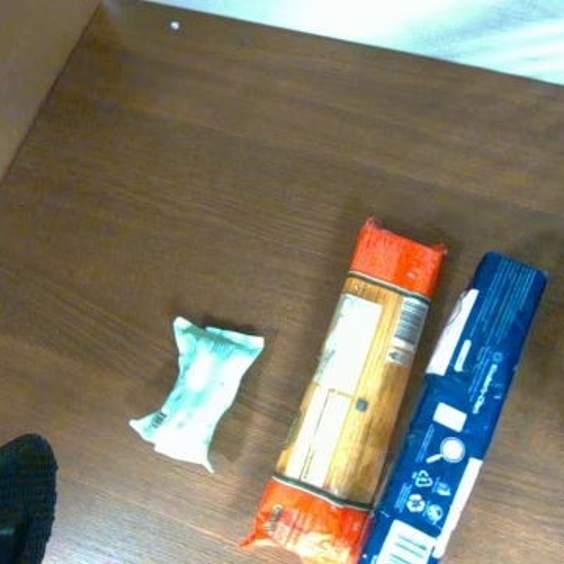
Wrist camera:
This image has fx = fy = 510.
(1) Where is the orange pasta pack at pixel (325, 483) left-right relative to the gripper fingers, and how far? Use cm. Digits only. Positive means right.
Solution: -1.0
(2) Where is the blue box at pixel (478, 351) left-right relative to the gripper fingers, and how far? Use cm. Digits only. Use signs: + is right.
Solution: 10.8
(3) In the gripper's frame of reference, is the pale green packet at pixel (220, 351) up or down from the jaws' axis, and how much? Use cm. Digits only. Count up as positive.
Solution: -18.1
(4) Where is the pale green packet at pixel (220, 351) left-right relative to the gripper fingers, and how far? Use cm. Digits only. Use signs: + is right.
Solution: -10.4
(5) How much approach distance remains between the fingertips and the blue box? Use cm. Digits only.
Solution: 25.7
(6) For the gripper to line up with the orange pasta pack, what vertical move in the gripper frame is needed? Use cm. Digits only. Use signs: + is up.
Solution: -25.1
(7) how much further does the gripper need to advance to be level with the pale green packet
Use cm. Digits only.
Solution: 30.6
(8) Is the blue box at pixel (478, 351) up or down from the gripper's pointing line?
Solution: down
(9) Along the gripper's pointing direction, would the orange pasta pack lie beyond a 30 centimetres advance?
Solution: Nope.
